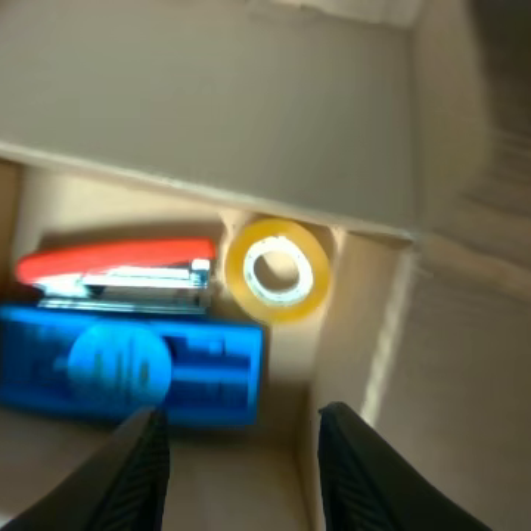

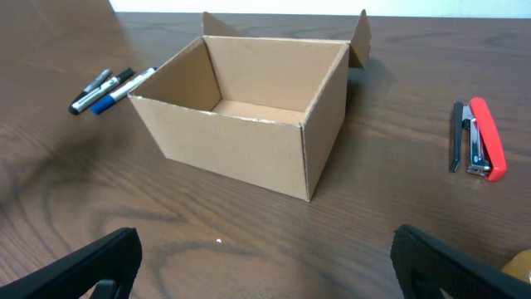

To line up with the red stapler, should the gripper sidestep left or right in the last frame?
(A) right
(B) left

A

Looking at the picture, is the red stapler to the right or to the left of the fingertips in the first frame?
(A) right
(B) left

B

